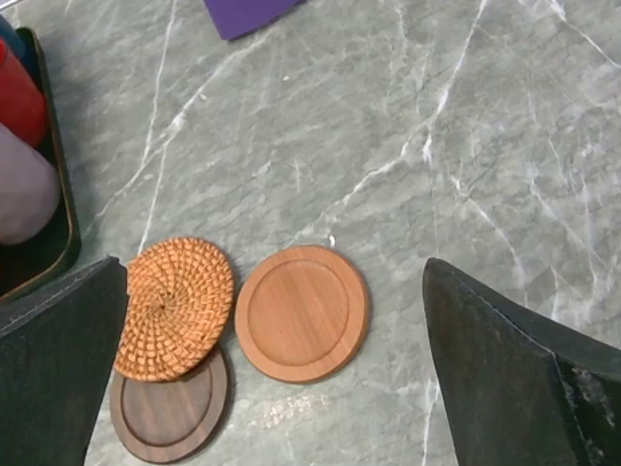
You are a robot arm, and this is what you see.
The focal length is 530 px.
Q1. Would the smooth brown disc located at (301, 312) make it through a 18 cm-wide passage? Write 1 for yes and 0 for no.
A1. 1

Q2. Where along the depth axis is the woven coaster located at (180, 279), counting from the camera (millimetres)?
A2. 378 mm.

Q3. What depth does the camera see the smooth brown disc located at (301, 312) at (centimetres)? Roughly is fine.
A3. 34 cm.

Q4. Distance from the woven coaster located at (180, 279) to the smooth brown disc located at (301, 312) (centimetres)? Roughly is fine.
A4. 10 cm.

